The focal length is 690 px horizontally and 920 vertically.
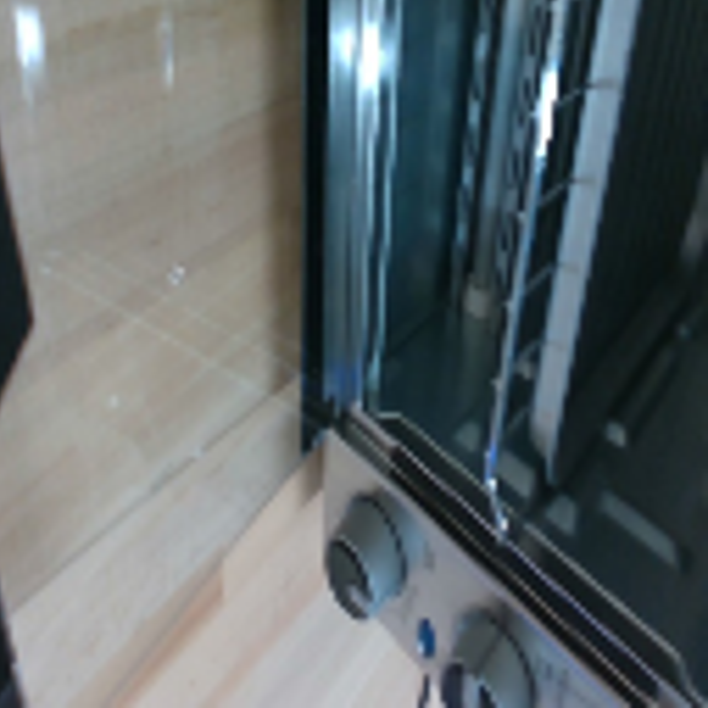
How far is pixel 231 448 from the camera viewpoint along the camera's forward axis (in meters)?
0.299

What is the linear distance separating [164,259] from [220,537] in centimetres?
11.5

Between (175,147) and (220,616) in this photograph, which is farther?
(220,616)

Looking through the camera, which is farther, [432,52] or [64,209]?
[432,52]

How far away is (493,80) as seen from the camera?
0.317m

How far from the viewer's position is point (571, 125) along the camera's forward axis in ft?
0.749

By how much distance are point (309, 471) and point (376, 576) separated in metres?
0.072

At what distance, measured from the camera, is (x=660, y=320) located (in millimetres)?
358

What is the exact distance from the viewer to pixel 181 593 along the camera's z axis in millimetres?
303

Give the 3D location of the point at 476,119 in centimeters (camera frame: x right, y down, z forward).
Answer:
(5.8, -8.3, 32.6)

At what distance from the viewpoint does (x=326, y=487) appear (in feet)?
1.094

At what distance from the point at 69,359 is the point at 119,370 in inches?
0.77

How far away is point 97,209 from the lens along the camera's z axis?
8.42 inches

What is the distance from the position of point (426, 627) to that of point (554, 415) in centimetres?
9.5

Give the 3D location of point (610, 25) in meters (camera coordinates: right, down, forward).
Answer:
(0.079, -0.076, 0.214)

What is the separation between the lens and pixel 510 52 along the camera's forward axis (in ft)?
1.016

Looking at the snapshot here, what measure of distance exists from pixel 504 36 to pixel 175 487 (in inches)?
8.03

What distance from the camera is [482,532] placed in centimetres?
28.2

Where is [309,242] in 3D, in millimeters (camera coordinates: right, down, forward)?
(-19, -35, 290)

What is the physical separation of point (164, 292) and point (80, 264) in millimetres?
34

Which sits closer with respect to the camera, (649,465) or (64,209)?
(64,209)
